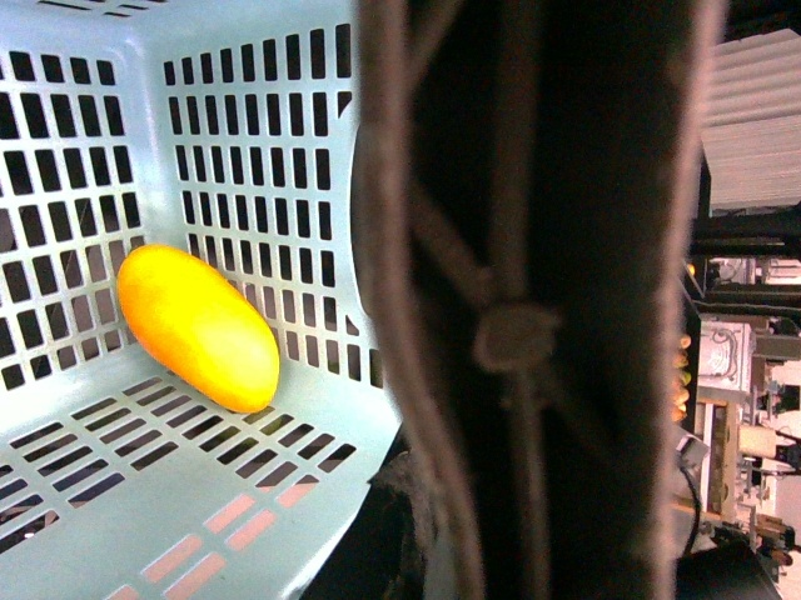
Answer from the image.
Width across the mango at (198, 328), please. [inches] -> 2.3in
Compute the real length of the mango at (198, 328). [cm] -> 12.1cm
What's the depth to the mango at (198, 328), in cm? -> 27.3cm
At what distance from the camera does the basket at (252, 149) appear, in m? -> 0.280m
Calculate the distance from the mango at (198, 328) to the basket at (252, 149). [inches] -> 4.1in
